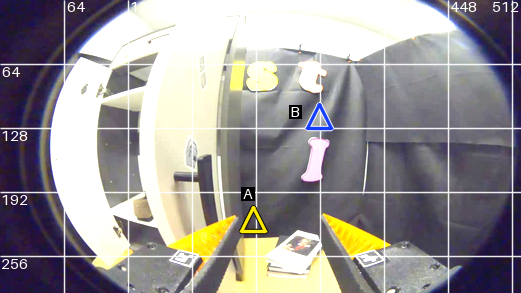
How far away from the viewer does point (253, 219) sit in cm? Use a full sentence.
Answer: In camera coordinates, point (253, 219) has a depth of 86.0cm.
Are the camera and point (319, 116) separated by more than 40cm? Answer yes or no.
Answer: Yes.
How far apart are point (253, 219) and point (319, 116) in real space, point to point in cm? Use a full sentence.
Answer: A straight line from point (253, 219) to point (319, 116) would be 80.7cm long.
